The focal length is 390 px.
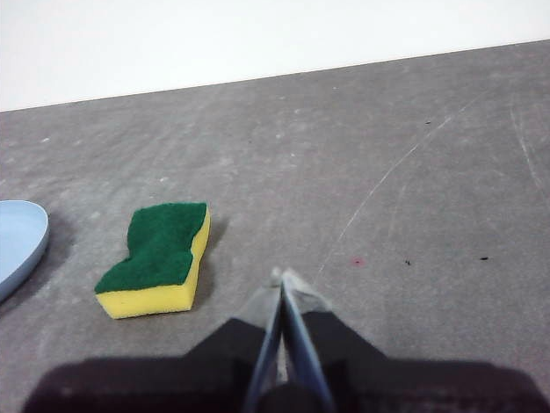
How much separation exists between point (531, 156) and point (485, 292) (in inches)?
7.67

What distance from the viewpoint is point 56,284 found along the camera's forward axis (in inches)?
13.75

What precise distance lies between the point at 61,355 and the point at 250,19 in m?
0.620

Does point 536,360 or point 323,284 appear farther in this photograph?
point 323,284

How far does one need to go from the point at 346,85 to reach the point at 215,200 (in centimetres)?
34.8

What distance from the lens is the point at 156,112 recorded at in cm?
69.8

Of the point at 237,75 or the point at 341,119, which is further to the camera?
the point at 237,75

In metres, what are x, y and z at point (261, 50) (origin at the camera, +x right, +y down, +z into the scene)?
(-0.025, -0.290, 0.736)

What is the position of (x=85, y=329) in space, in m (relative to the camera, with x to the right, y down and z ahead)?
(-0.140, 0.091, 0.298)

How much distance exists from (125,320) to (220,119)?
15.34 inches

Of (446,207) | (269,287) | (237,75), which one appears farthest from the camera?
(237,75)

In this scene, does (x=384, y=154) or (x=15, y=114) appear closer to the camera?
(x=384, y=154)

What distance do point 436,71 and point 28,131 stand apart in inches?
28.14

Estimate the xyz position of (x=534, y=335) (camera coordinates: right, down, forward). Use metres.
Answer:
(0.153, 0.076, 0.231)

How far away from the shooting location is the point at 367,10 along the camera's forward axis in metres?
0.674

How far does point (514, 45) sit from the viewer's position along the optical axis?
0.669 meters

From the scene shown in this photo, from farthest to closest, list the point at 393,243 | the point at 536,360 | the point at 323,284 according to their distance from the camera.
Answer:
1. the point at 393,243
2. the point at 323,284
3. the point at 536,360

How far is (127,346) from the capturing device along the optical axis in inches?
10.94

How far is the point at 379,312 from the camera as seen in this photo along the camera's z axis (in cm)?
26.4

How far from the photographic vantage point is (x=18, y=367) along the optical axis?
0.279m

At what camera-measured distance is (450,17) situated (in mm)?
663

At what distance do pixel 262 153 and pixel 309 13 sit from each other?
34.1 cm

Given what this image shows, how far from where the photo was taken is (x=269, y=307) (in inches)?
4.01
